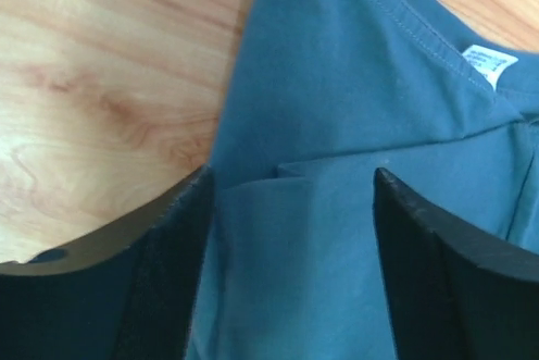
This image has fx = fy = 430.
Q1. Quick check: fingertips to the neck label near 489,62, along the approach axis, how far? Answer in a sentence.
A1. Projected onto the approach axis, the distance from the fingertips to the neck label near 489,62 comes to 6.6 centimeters.

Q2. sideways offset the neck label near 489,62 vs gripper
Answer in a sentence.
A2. Taken left-right from the claw, the neck label near 489,62 is located 9.0 centimeters right.

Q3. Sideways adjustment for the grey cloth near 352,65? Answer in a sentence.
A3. The arm's lateral step to align the jaws with the grey cloth near 352,65 is 2.3 centimeters right.

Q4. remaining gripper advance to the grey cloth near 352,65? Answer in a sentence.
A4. The axial distance from the jaws to the grey cloth near 352,65 is 4.3 centimeters.

